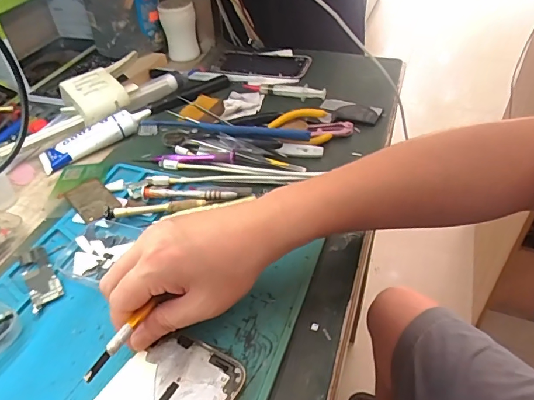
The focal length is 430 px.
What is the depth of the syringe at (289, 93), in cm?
58.2
